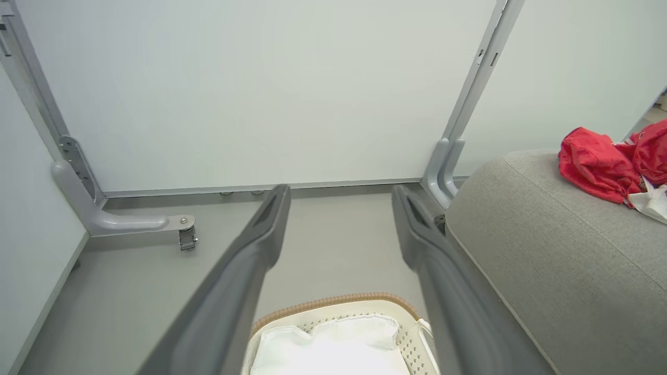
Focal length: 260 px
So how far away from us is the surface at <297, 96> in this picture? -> Around 0.608 metres
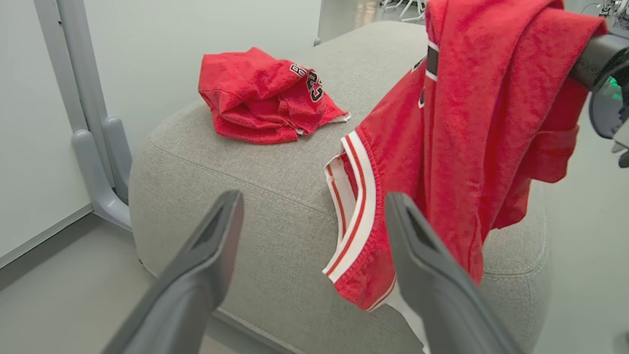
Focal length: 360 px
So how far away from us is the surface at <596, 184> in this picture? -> Around 1.149 metres
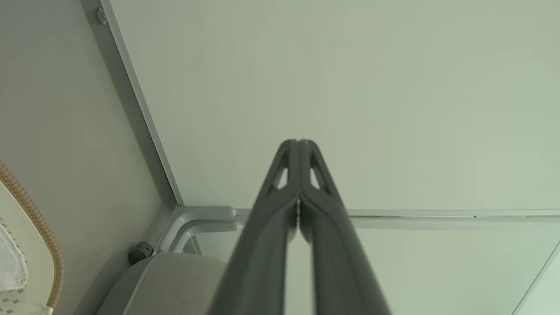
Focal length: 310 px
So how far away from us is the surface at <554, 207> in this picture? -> Around 0.799 metres
